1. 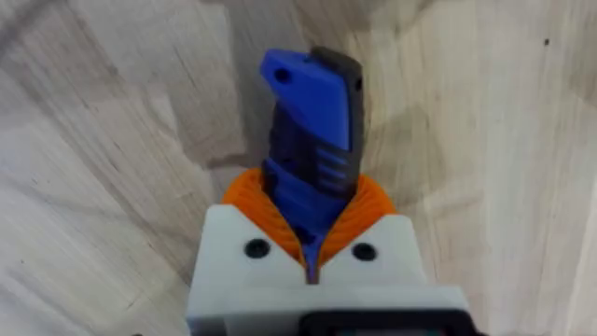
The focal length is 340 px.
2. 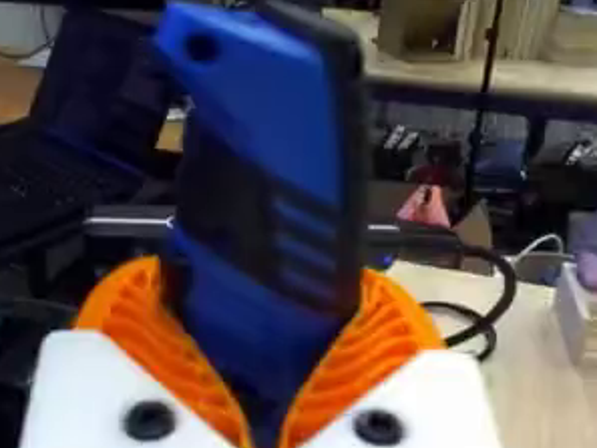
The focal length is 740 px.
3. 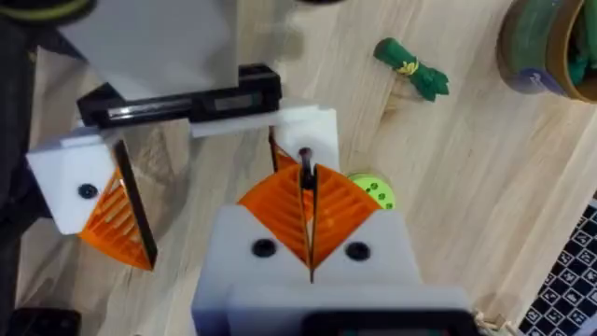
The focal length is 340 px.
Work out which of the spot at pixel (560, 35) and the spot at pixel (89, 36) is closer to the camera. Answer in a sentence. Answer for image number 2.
Of the spot at pixel (560, 35) and the spot at pixel (89, 36), nearest the camera position is the spot at pixel (89, 36).
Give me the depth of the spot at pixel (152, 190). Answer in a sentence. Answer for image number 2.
From the lens, the spot at pixel (152, 190) is about 92.4 centimetres away.
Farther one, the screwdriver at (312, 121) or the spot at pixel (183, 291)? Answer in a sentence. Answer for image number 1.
Between the screwdriver at (312, 121) and the spot at pixel (183, 291), the object deeper in the scene is the spot at pixel (183, 291).
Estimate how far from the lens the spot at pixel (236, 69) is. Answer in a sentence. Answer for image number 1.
Measured from the camera, the spot at pixel (236, 69) is 17.8 centimetres away.
